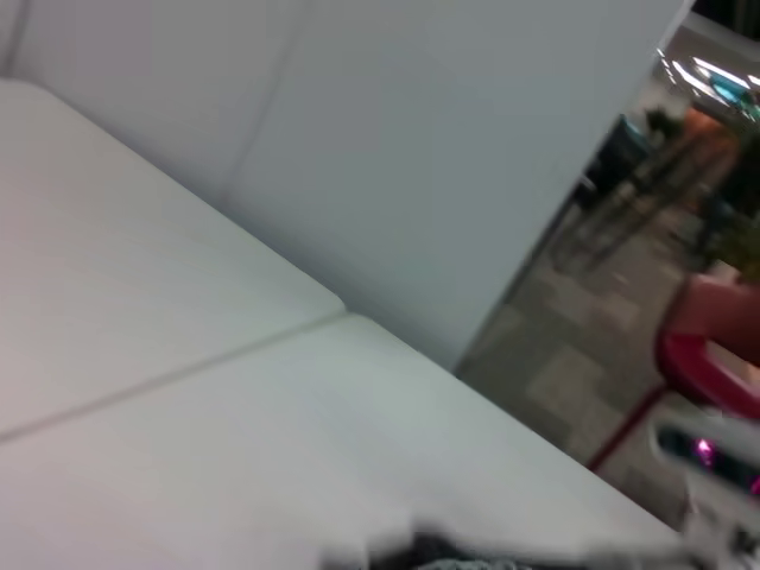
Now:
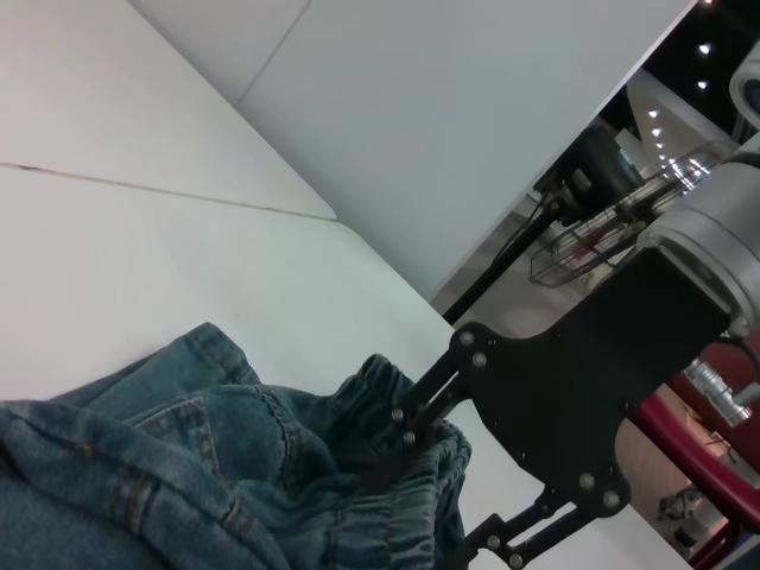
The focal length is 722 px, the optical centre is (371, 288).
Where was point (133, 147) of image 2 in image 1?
[116, 333]
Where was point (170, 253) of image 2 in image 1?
[173, 476]
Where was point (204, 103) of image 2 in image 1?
[186, 219]
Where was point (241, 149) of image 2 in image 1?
[232, 263]
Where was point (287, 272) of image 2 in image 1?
[303, 426]
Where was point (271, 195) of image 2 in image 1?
[272, 316]
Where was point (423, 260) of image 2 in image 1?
[443, 328]
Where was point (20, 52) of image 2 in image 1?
out of view
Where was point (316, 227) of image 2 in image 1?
[325, 335]
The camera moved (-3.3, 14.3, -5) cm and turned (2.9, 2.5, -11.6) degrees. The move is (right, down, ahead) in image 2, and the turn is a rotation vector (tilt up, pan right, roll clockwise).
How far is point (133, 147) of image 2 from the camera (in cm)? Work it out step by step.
Match in image 1: (116, 333)
Lens distortion: small
With the camera's turn undone = (116, 333) rotated by (-2.9, -2.5, 11.6) degrees = (72, 314)
Disparity in y = 314 - 147 = 167 px
Pixels from centre = 314 - 288 = 26 px
Depth = (focal length * move down - pixels from centre * move ahead) / disparity = (722 * 14.3 - 26 * (-5)) / 167 = (10324.6 - (-130)) / 167 = 10454.6 / 167 = 62.6 cm
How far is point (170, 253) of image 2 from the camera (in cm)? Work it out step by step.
Match in image 1: (173, 476)
Lens distortion: small
With the camera's turn undone = (173, 476) rotated by (-2.9, -2.5, 11.6) degrees = (97, 470)
Disparity in y = 470 - 253 = 217 px
Pixels from centre = 470 - 288 = 182 px
Depth = (focal length * move down - pixels from centre * move ahead) / disparity = (722 * 14.3 - 182 * (-5)) / 217 = (10324.6 - (-910)) / 217 = 11234.6 / 217 = 51.8 cm
